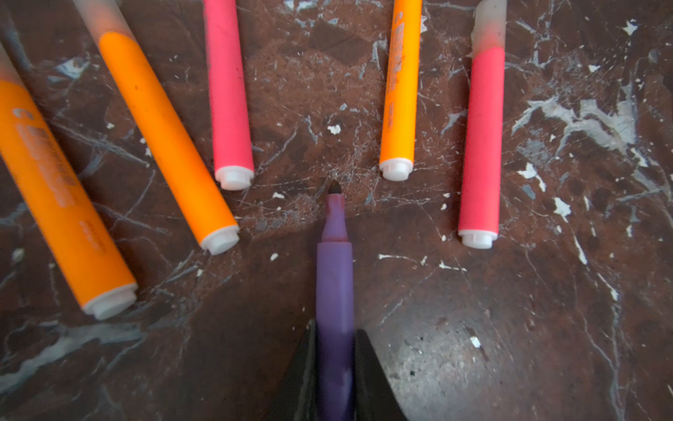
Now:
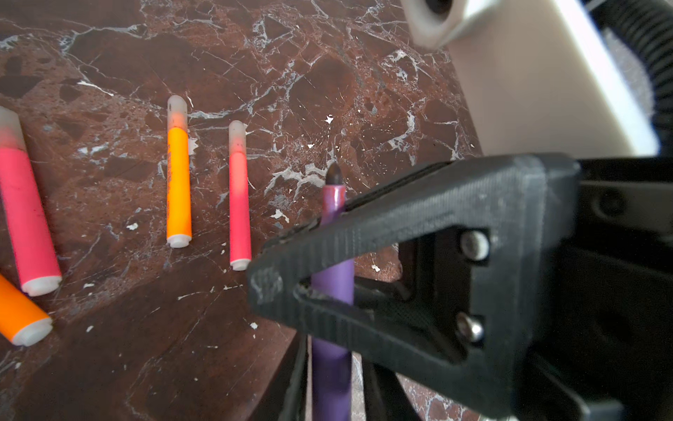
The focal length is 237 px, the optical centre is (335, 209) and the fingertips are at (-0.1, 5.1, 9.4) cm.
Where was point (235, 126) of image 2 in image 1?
[498, 3]
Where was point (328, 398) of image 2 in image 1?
out of view
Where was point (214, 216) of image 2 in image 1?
[438, 147]
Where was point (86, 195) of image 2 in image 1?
[286, 67]
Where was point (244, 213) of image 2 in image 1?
[494, 154]
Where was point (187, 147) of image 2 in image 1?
[419, 25]
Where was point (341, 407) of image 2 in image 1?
out of view
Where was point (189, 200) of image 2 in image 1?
[415, 111]
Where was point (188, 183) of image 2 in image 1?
[416, 83]
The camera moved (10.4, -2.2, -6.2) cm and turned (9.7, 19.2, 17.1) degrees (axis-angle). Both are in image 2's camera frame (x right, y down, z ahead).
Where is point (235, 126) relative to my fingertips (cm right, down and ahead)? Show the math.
Same point in image 1: (498, 3)
Lens distortion: small
Corrected for the turn = (498, 3) rotated by (-9.7, -19.2, -17.1) degrees = (344, 62)
Disparity in x = 344 - 235 = 109 px
Pixels from centre = 344 - 335 = 9 px
Depth = (focal length · move right - pixels from centre · move ahead) / disparity = (237 · 10.4 - 9 · (-6.2)) / 109 = (2464.8 - (-55.8)) / 109 = 2520.6 / 109 = 23.1 cm
Right of the camera ≈ -9.8 cm
Down from the camera ≈ -7.6 cm
From the fingertips = (right, down, depth) - fingertips = (-9.8, -7.6, 23.1) - (-0.1, 5.1, 9.4) = (-9.7, -12.7, 13.7) cm
Would closing now pinch that exact spot? no
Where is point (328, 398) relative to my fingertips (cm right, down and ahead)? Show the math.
Same point in image 1: out of view, so can't triangulate
Depth ≈ 8.7 cm
Right of the camera ≈ -0.2 cm
Down from the camera ≈ 6.5 cm
From the fingertips = (right, down, depth) - fingertips = (-0.2, 6.5, 8.7) - (-0.1, 5.1, 9.4) = (-0.1, 1.4, -0.7) cm
Would closing now pinch that exact spot? yes
